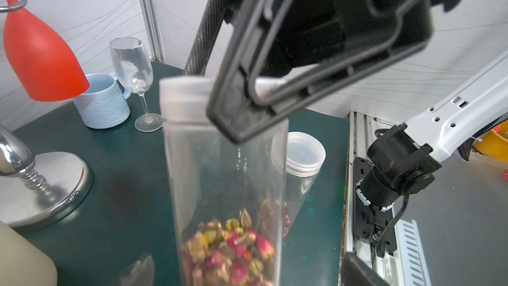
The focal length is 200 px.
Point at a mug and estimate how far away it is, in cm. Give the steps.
Location: (101, 104)
Edge pixels: (100, 128), (103, 73)
Span in the image = √((103 - 100)² + (128 - 73)²) = 55 px
Real span ≈ 12.3 cm
Distance = focal length × real span / span in the image = 200 × 12.3 / 55 = 44.7 cm
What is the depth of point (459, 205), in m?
0.418
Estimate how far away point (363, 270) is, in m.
0.080
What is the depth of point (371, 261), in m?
0.329
